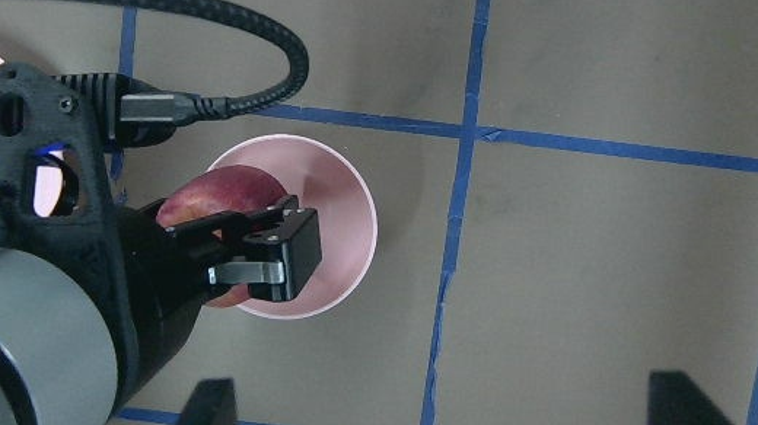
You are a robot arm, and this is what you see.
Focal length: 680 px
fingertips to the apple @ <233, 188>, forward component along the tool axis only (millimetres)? 212 mm.
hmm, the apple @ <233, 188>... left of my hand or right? Left.
